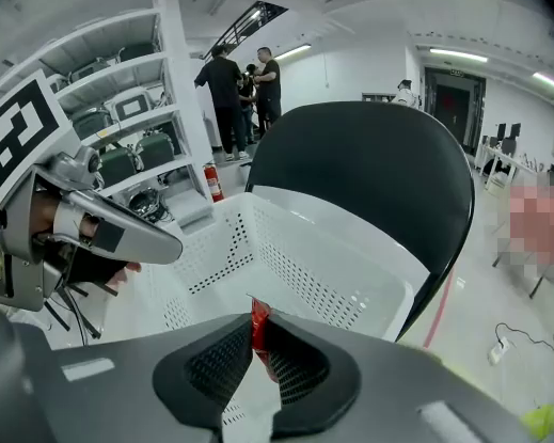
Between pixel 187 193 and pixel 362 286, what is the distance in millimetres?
1869

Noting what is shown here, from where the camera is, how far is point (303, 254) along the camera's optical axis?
27.0 centimetres

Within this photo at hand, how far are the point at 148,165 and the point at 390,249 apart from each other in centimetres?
145.4

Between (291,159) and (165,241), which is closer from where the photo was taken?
(165,241)

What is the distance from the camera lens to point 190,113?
1275 millimetres

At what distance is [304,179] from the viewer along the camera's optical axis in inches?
12.39

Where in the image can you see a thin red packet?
(260, 332)

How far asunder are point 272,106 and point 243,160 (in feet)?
3.248

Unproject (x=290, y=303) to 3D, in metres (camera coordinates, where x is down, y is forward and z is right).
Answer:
(0.186, 0.342, 0.034)

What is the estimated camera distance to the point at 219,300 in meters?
0.355

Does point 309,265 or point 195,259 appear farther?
point 195,259

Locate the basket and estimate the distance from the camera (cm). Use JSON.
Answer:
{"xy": [326, 267], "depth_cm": 23.6}

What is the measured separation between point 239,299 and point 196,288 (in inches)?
4.44

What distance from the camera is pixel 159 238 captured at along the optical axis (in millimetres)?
111

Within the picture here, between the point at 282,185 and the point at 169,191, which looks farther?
the point at 169,191

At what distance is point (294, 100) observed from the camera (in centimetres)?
428.7

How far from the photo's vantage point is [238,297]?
0.364m

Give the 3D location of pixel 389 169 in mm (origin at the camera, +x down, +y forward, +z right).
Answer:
(-74, 201, 156)

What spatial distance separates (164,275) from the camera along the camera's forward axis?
0.273 metres
